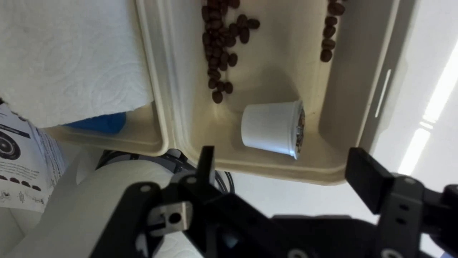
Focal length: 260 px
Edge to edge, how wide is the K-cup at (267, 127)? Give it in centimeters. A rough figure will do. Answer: Approximately 5 centimeters
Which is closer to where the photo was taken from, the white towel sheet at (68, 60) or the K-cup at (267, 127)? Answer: The white towel sheet
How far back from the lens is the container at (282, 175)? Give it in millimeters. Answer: Approximately 221 millimeters
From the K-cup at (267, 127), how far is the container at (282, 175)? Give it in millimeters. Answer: Approximately 45 millimeters
